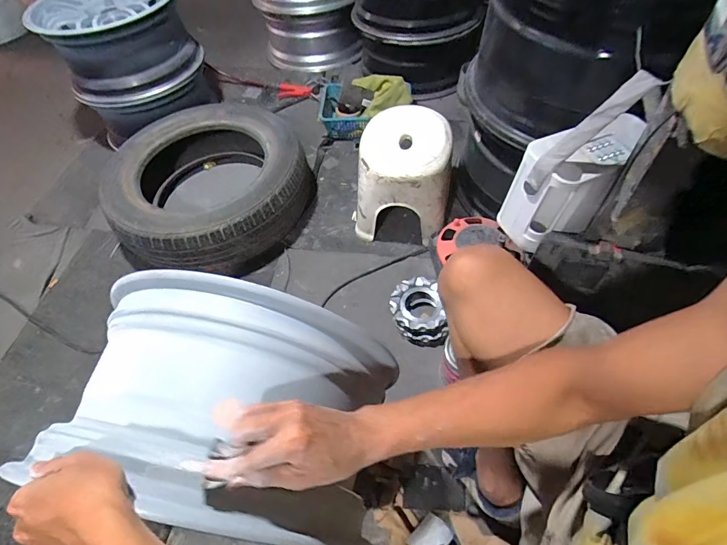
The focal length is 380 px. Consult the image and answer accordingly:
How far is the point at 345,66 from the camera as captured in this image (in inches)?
52.64

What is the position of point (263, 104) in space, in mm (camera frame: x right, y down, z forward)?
(-350, -590, 1351)

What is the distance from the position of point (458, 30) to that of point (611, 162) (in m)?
0.759

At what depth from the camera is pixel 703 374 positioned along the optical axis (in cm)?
26.1

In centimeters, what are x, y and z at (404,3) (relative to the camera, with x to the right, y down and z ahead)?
(11.9, -77.2, 110.1)

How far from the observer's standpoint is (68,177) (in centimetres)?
123.3

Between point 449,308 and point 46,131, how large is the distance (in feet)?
5.232

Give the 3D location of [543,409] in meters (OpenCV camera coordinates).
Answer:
(0.173, 0.132, 0.370)

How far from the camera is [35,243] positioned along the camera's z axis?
1.090 metres

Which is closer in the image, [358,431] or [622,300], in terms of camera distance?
[358,431]

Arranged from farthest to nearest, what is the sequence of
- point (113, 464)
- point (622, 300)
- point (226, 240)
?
point (226, 240) → point (622, 300) → point (113, 464)

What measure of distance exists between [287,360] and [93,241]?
0.947 meters

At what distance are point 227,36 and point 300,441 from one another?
159.4 centimetres

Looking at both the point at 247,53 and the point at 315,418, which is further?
the point at 247,53

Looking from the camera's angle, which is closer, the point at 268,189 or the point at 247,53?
the point at 268,189

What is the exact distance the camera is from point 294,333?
452 millimetres

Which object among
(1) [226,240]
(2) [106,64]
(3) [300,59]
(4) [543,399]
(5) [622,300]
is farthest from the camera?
(3) [300,59]

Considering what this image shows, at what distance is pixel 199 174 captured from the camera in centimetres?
115.1

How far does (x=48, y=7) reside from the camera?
3.385ft

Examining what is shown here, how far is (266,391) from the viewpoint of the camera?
425 mm

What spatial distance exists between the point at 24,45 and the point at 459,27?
188.8cm

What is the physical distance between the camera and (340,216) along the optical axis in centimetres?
107.0

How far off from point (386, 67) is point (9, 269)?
1246mm
